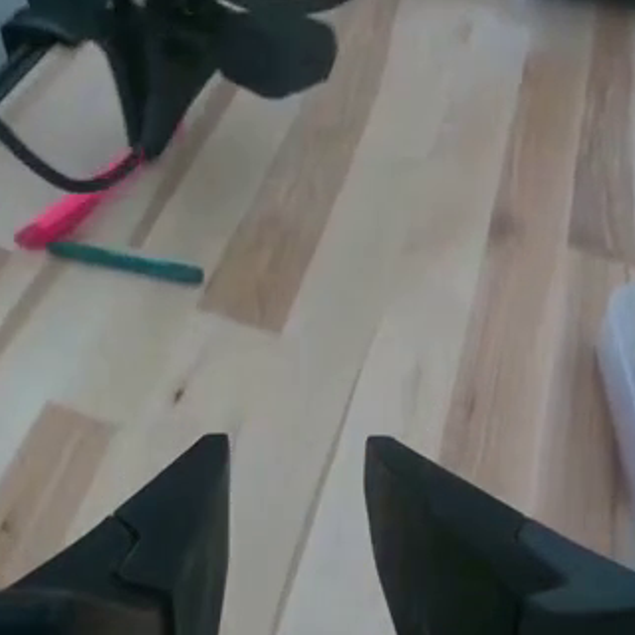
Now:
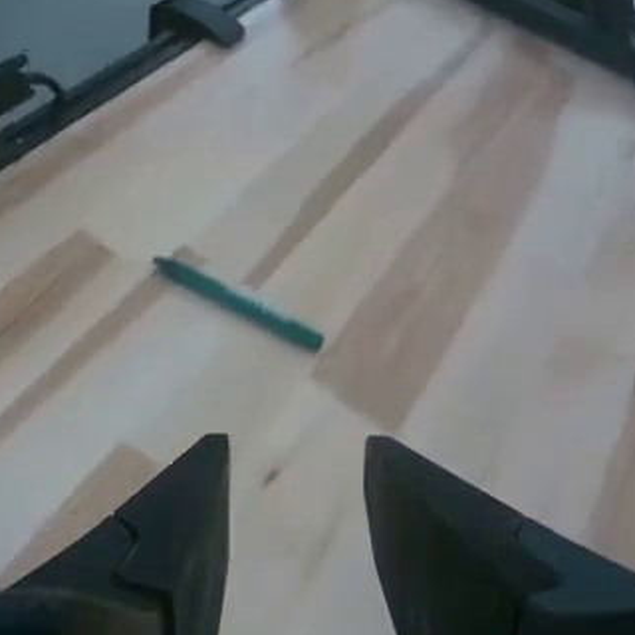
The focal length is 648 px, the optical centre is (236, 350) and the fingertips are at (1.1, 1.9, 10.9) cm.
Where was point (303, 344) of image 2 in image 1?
[186, 281]
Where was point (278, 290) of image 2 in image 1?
[158, 242]
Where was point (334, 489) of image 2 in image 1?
[233, 394]
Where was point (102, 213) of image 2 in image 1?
out of view
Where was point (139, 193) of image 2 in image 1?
[23, 195]
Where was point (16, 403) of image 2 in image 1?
out of view
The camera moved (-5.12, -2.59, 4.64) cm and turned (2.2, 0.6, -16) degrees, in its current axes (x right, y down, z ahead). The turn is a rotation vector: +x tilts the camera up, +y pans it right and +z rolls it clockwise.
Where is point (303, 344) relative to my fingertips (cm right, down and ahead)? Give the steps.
In image 1: (186, 281)
Lens distortion: small
With the camera's turn undone = (186, 281) rotated by (-2.2, -0.6, 16) degrees = (197, 294)
Shift in x = 197 − 303 = -106 px
Pixels from centre = 197 − 236 = -39 px
Depth = (focal length × move right − pixels from centre × move ahead) ÷ shift = (648 × (-5.12) − (-39) × 4.64) ÷ (-106) = (-3317.76 − (-180.96)) ÷ (-106) = -3136.8 ÷ (-106) = 29.6 cm
Right of the camera = (x − centre x) × depth ÷ focal length = (303 − 236) × 29.6 ÷ 648 = 3.1 cm
Down from the camera = (y − centre y) × depth ÷ focal length = (344 − 350) × 29.6 ÷ 648 = -0.3 cm
Offset = (right, down, depth) − fingertips = (3.1, -0.3, 29.6) − (1.1, 1.9, 10.9) = (2.0, -2.2, 18.7) cm
Between the fingers? no
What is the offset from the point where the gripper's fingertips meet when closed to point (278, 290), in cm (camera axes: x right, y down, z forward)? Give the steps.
In image 1: (158, 242)
Lens distortion: small
With the camera's turn undone = (158, 242) rotated by (-2.2, -0.6, 16) degrees = (181, 249)
Shift in x = 181 − 278 = -97 px
Pixels from centre = 181 − 236 = -55 px
Depth = (focal length × move right − pixels from centre × move ahead) ÷ shift = (648 × (-5.12) − (-55) × 4.64) ÷ (-97) = (-3317.76 − (-255.2)) ÷ (-97) = -3062.56 ÷ (-97) = 31.6 cm
Right of the camera = (x − centre x) × depth ÷ focal length = (278 − 236) × 31.6 ÷ 648 = 2.0 cm
Down from the camera = (y − centre y) × depth ÷ focal length = (290 − 350) × 31.6 ÷ 648 = -2.9 cm
Offset = (right, down, depth) − fingertips = (2.0, -2.9, 31.6) − (1.1, 1.9, 10.9) = (0.9, -4.8, 20.7) cm
Between the fingers? no
